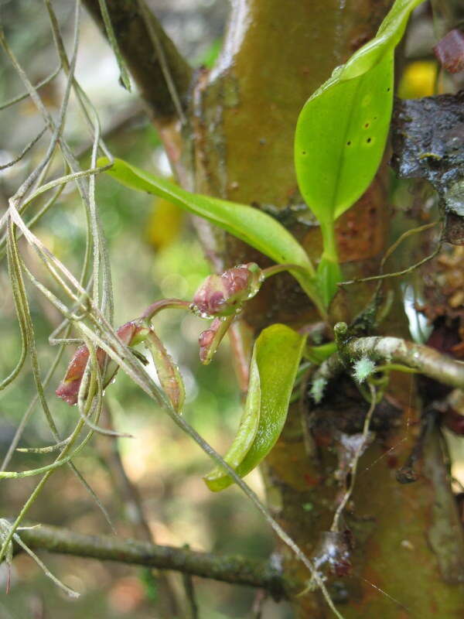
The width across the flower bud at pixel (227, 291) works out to 0.9 cm.
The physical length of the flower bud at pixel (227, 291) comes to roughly 1.7 cm.
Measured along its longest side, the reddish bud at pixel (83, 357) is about 2.4 cm.
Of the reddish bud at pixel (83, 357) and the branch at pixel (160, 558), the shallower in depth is the reddish bud.
